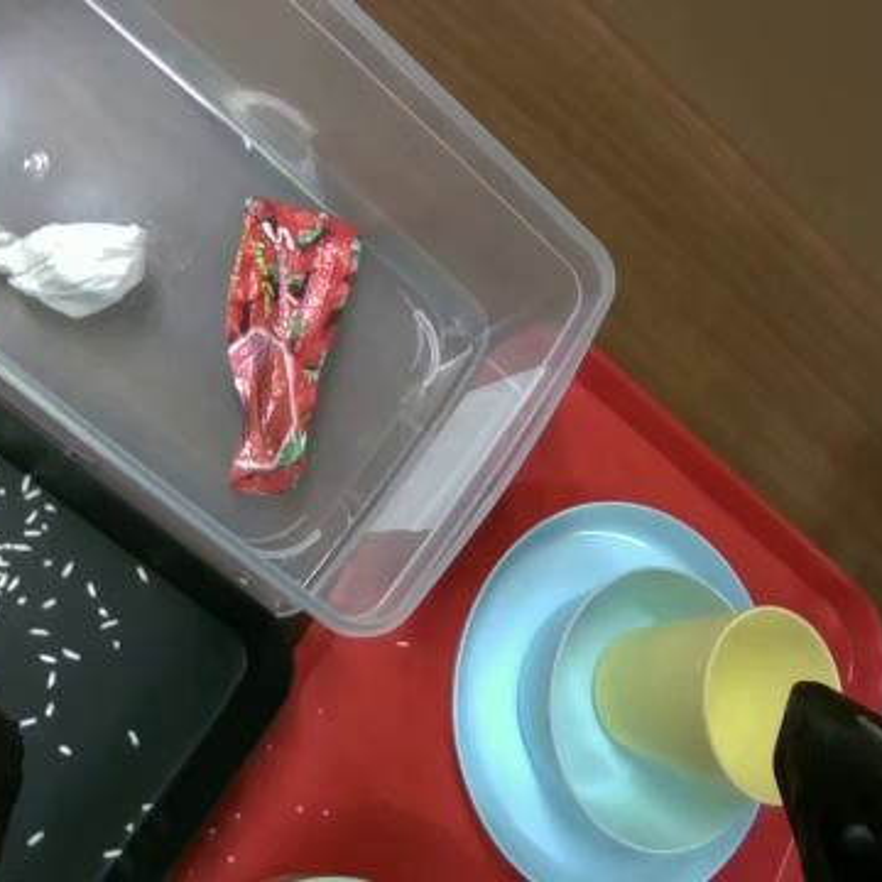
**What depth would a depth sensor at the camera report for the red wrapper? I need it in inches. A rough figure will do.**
14 in.

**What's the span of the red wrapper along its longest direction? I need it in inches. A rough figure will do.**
5 in.

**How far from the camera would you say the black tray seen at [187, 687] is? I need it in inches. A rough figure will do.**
13 in.

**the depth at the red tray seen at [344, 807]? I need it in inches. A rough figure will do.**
13 in.

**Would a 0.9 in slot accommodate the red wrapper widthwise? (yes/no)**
No.

